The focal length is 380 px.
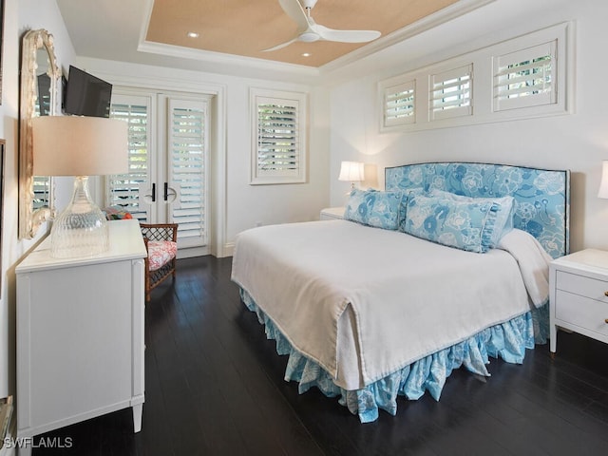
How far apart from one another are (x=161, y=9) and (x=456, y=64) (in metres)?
2.74

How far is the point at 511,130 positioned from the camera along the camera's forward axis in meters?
3.22

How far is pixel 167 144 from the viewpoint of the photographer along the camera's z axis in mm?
4832

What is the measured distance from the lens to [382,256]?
95.0 inches

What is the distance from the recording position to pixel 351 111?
5211 millimetres

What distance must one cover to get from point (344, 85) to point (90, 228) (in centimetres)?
436

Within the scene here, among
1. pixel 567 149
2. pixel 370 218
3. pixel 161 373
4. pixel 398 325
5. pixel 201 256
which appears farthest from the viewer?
pixel 201 256

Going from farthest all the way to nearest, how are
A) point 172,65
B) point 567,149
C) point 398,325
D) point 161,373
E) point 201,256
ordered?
1. point 201,256
2. point 172,65
3. point 567,149
4. point 161,373
5. point 398,325

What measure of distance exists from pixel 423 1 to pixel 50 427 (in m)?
3.60

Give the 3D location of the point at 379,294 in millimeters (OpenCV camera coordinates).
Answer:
(383, 335, 1904)

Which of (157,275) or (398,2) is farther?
(157,275)

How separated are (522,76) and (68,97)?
372 cm

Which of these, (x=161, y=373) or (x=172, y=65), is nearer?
(x=161, y=373)

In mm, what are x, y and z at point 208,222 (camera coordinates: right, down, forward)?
(-1342, -73, 5270)

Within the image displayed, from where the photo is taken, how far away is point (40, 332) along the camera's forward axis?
1.58 metres

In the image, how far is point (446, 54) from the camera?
377 centimetres

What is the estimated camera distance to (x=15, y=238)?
165 centimetres

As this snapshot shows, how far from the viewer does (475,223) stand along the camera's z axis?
2.62 meters

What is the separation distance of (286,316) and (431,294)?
857mm

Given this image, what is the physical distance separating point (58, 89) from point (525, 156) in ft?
12.2

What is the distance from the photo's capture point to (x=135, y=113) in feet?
15.1

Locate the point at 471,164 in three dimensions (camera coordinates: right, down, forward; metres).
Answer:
(1.55, -0.58, 3.47)

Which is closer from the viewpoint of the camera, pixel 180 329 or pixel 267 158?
pixel 180 329
